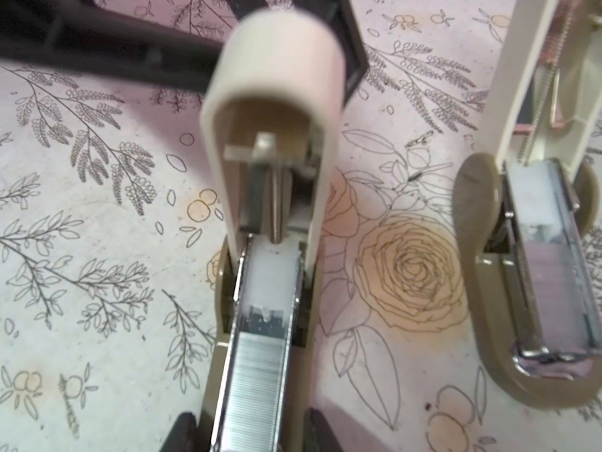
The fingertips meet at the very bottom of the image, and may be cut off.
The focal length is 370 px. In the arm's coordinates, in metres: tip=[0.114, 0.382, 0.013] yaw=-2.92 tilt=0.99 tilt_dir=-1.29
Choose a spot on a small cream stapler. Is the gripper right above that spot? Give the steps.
Small cream stapler: pixel (525, 185)
Going straight down, the gripper lands at: (247, 434)
Gap right in the image ≈ 0.081 m
Gap up in the image ≈ 0.056 m
Image right, in the arm's axes = (cos(yaw), sin(yaw)) = (cos(-2.92), sin(-2.92)) = (-0.976, -0.220)
Image up, in the arm's axes = (-sin(yaw), cos(yaw)) = (0.220, -0.976)
Move = gap right × image right + gap up × image up = 0.081 × (-0.976, -0.220) + 0.056 × (0.220, -0.976) = (-0.067, -0.072) m
New position = tip + move = (0.114, 0.382) + (-0.067, -0.072) = (0.047, 0.310) m
Length of the move = √((-0.067)² + (-0.072)²) = 0.098 m
Lined up (within 0.02 m)? 0.098 ≥ 0.02, so no
